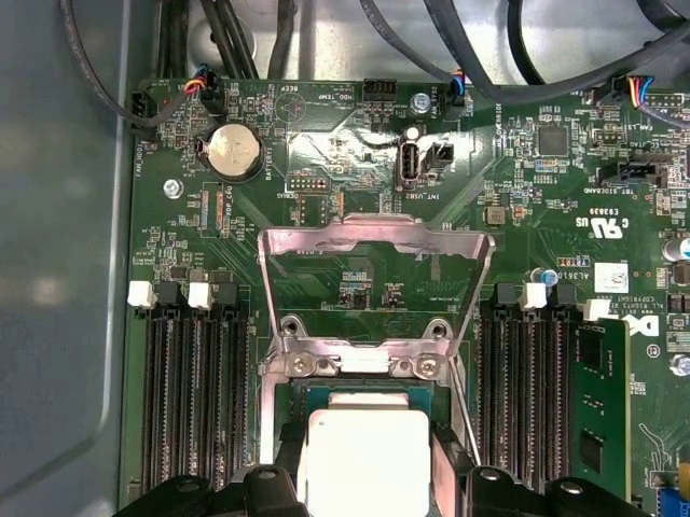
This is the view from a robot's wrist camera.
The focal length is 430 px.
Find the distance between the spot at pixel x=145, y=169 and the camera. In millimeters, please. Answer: 164 millimeters
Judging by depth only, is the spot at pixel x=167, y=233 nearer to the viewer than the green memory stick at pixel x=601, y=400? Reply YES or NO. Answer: NO
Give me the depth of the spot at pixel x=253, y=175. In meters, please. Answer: 0.163 meters
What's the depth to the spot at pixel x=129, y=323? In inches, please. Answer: 6.2 inches
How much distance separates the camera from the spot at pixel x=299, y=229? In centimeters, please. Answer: 16.1 centimeters
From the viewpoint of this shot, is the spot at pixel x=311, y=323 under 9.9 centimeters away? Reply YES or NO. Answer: NO
